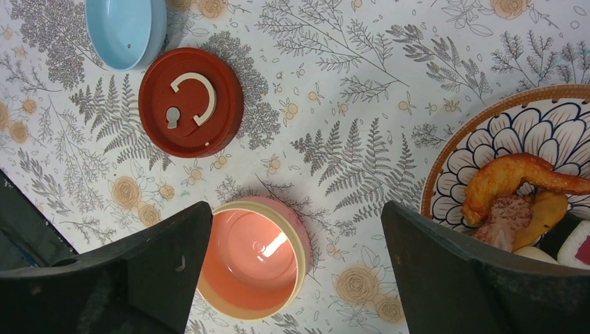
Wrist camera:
To shove the red-brown lid toward the middle of the image, which side of it do you press on, left or right?
Answer: left
Of the right or left border of the picture, which does the red-brown lid sit nearer to?
Answer: left
